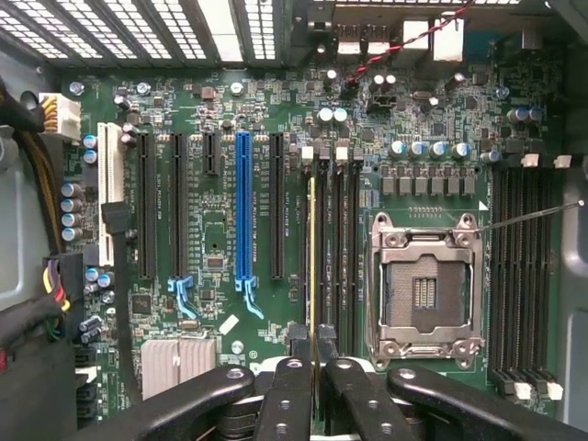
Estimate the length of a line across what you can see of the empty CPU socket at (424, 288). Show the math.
Actual size: about 8.3 cm
Opposite edges: (424, 357), (425, 228)
Size in pixels = sqrt((425 - 424)^2 + (357 - 228)^2) = 129 px
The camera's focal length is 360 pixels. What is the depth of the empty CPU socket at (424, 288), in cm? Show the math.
Depth = focal length * actual size / size in pixels = 360 * 8.3 / 129 = 23.2 cm
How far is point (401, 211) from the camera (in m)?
0.233
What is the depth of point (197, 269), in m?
0.232
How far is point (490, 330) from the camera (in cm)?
23.6
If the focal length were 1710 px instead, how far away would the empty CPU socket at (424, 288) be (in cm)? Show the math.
Depth = focal length * actual size / size in pixels = 1710 * 8.3 / 129 = 110.0 cm
